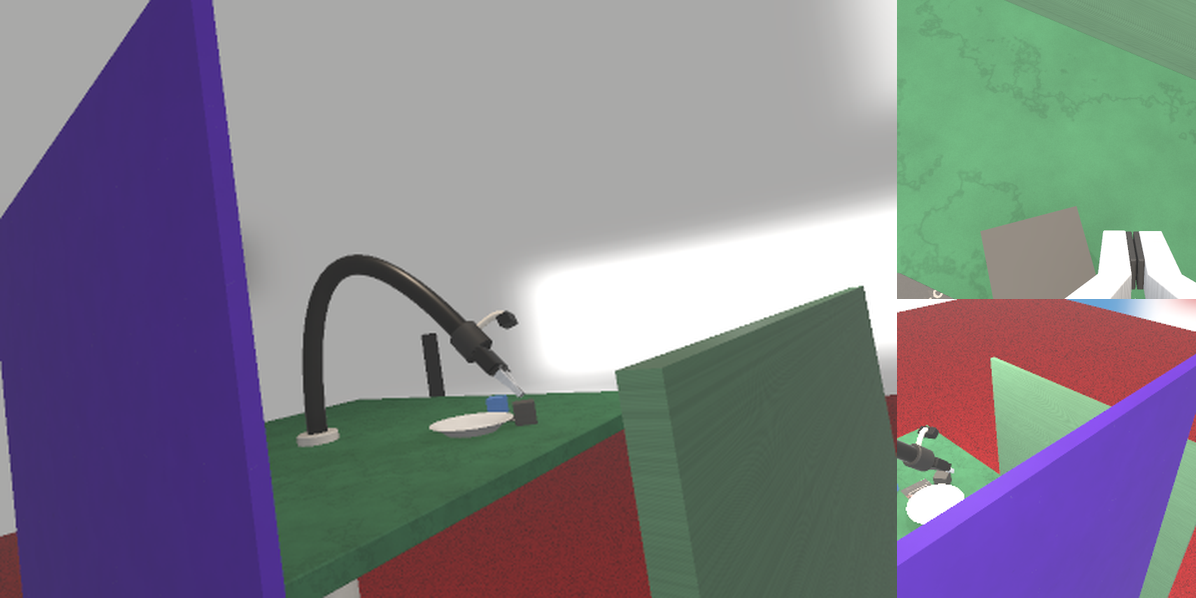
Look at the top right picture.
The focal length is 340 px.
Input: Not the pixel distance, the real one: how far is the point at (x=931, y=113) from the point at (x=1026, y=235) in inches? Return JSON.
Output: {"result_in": 4.1}
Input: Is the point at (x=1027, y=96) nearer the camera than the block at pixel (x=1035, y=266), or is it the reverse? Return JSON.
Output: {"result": "block at pixel (x=1035, y=266)"}
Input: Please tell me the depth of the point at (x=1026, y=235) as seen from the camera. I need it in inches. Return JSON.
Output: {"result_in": 5.7}
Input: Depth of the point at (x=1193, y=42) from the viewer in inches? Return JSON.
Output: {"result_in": 25.4}
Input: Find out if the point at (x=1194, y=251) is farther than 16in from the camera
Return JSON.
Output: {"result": false}
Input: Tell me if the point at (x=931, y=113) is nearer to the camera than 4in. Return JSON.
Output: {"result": false}
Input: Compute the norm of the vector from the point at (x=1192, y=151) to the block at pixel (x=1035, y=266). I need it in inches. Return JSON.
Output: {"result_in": 5.1}
